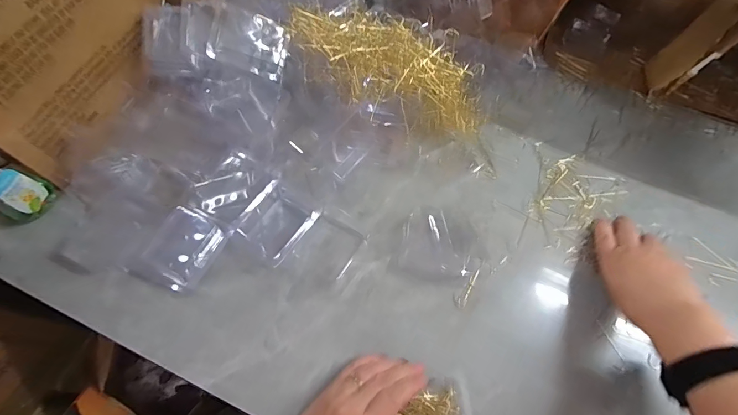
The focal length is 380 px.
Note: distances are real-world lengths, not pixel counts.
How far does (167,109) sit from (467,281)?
410 millimetres

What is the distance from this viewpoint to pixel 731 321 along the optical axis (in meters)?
0.425

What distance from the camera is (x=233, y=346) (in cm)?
39.7

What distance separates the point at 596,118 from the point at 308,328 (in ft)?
1.605

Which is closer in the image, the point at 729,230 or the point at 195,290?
the point at 195,290

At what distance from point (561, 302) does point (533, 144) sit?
0.217 metres

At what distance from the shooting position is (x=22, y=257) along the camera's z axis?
444 millimetres

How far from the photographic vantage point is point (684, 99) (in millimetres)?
573

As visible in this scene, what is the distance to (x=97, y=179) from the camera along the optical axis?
44.0 cm

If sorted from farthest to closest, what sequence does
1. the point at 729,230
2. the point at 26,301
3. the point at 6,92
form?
1. the point at 26,301
2. the point at 729,230
3. the point at 6,92

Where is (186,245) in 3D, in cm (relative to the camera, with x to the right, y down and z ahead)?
(-20.1, 4.2, 41.8)

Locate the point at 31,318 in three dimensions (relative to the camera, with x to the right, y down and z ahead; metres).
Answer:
(-0.493, 0.162, 0.555)

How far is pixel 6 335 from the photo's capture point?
540mm

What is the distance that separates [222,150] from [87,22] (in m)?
0.200

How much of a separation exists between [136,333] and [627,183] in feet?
1.993

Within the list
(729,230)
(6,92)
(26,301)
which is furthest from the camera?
(26,301)

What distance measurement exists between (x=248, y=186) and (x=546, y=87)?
1.485 ft

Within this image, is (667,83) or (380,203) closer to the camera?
(380,203)

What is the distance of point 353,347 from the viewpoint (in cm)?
39.8

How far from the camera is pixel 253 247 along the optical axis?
0.436 metres

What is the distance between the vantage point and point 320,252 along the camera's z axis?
442 millimetres

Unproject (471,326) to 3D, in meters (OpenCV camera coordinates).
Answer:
(0.112, 0.129, 0.414)

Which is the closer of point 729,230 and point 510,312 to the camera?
point 510,312
